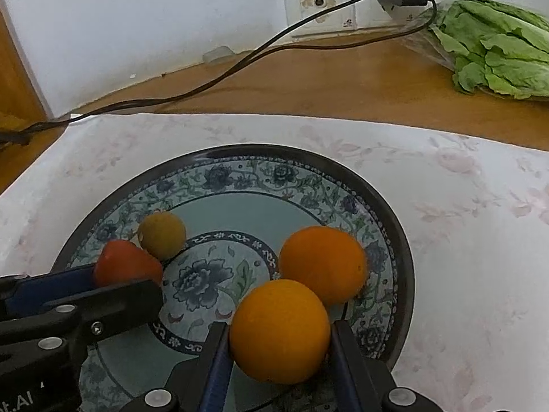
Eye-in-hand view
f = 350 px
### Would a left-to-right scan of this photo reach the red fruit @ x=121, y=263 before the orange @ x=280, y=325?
yes

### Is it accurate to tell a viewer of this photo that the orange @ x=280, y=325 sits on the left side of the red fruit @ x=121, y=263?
no

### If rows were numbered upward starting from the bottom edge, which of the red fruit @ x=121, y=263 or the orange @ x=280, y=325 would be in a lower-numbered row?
the orange

